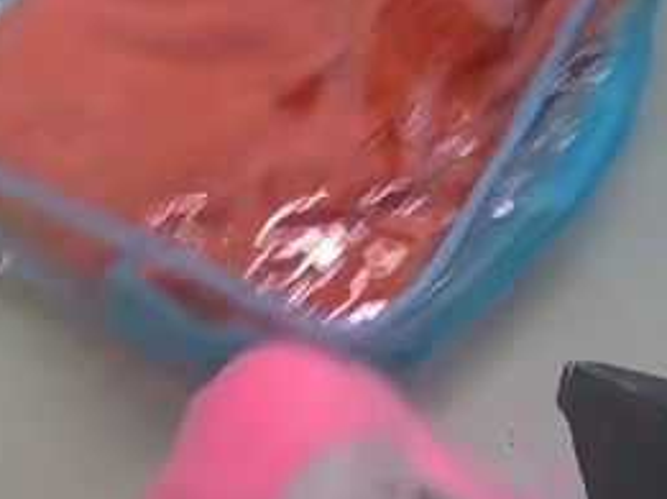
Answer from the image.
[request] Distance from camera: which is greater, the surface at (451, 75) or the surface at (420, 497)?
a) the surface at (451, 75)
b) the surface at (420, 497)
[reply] a) the surface at (451, 75)
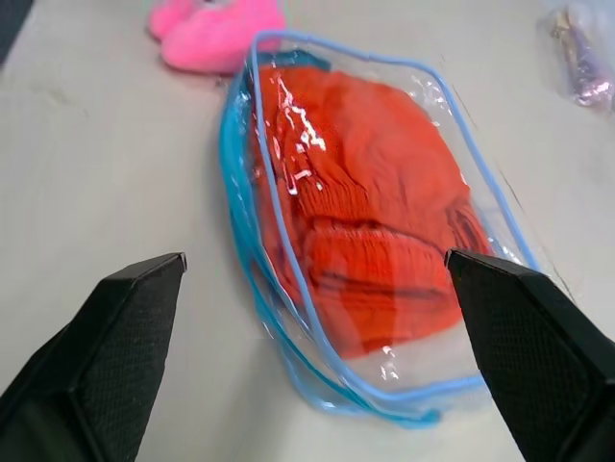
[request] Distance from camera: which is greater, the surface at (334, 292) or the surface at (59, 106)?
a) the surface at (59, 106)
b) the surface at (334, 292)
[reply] a) the surface at (59, 106)
